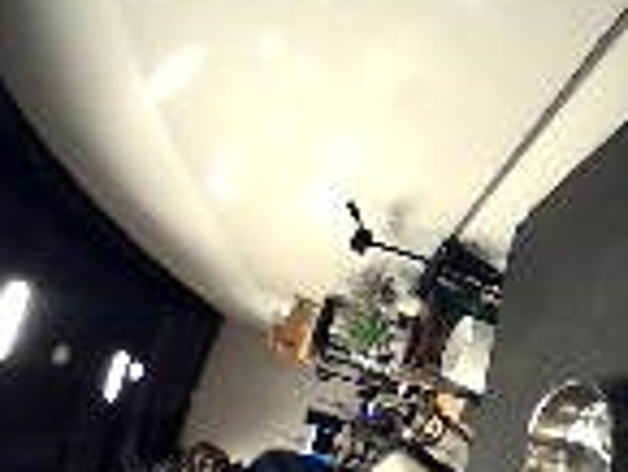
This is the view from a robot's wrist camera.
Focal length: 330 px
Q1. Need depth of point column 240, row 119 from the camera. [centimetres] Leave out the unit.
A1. 125.1

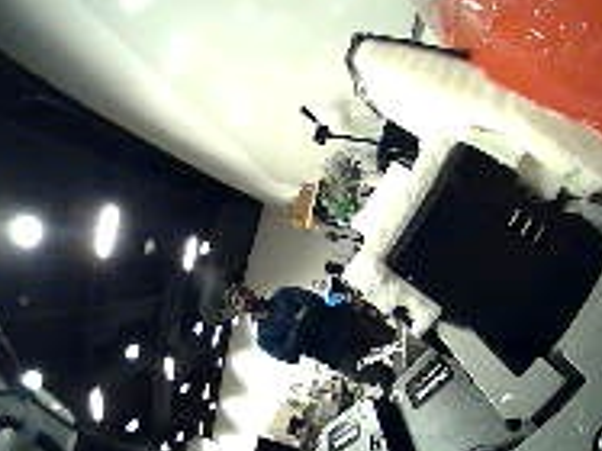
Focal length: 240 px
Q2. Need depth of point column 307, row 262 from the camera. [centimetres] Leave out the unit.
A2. 695.2

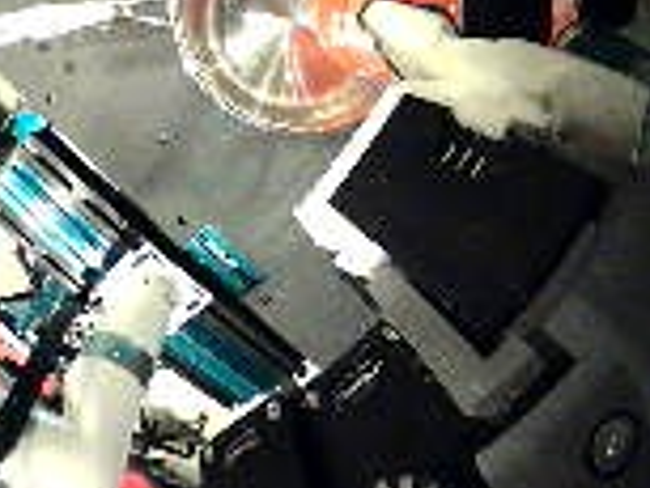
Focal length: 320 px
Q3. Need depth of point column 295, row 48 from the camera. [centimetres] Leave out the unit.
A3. 26.7

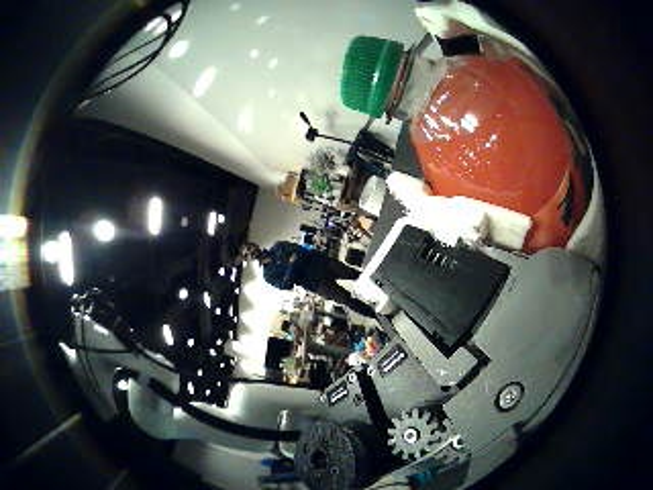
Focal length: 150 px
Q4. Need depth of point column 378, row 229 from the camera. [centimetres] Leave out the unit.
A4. 69.0

